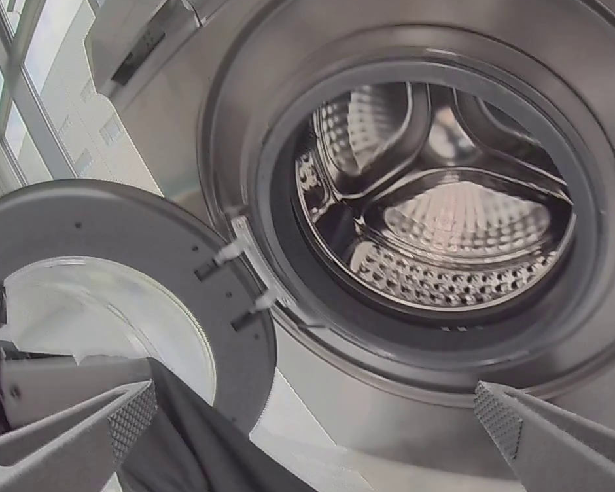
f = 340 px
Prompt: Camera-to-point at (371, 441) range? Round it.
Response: 56 cm

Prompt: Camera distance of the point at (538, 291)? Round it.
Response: 31 cm

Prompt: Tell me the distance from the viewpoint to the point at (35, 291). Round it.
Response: 31 cm

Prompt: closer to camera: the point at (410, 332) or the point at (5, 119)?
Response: the point at (410, 332)

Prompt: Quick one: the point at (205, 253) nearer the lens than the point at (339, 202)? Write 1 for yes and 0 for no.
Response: 1

